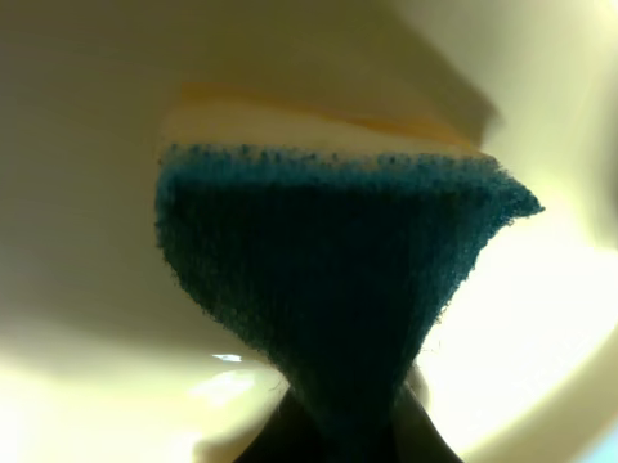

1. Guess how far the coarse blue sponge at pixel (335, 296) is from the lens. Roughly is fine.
About 0.07 metres.
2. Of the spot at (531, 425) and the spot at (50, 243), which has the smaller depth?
Going with the spot at (50, 243).
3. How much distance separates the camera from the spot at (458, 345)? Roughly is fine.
The spot at (458, 345) sits about 0.11 metres away.
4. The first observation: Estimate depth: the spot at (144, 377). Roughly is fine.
Its depth is about 0.09 metres.
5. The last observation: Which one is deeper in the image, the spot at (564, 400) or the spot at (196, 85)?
The spot at (564, 400) lies farther out.
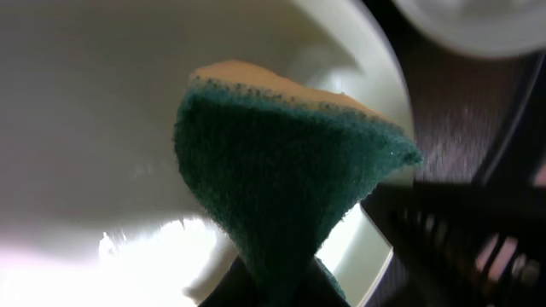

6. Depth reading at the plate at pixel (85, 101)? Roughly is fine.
Roughly 0.08 metres.
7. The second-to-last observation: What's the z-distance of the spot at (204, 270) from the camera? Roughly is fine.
0.08 metres.
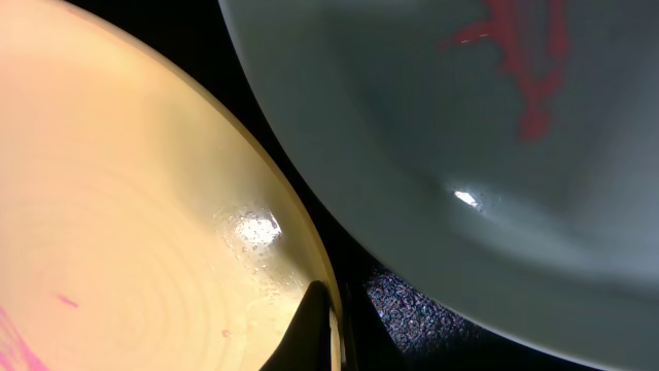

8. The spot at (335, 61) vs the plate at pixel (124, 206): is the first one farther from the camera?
No.
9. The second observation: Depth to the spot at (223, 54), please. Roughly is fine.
That's 0.09 metres.
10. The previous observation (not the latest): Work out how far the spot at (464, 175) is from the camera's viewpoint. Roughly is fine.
0.18 metres from the camera.
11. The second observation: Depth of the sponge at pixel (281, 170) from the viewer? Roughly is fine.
Approximately 0.06 metres.
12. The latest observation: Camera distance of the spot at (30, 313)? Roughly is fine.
Approximately 0.12 metres.
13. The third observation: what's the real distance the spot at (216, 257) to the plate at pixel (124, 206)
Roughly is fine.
0.03 metres
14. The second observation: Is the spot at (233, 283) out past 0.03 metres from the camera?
Yes.
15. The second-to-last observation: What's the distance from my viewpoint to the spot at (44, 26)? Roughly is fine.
Close to 0.07 metres.
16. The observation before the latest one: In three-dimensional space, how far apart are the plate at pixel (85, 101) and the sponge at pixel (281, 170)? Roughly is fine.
Approximately 0.06 metres.
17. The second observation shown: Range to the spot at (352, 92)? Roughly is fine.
Its depth is about 0.11 metres.
